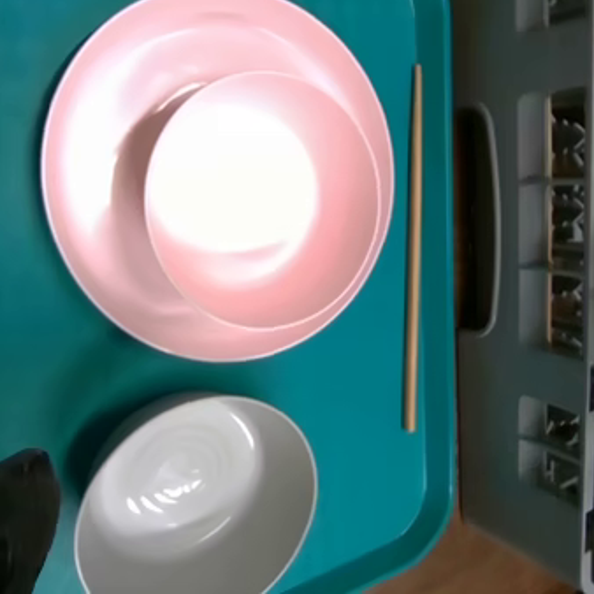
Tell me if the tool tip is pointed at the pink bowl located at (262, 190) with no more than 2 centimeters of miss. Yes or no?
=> No.
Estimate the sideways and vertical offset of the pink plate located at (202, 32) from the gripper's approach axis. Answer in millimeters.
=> left: 64, then up: 58
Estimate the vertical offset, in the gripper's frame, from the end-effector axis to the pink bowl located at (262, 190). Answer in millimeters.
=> down: 21
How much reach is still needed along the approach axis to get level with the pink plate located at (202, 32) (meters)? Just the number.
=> 0.235
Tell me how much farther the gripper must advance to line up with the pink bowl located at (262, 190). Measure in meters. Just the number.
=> 0.228
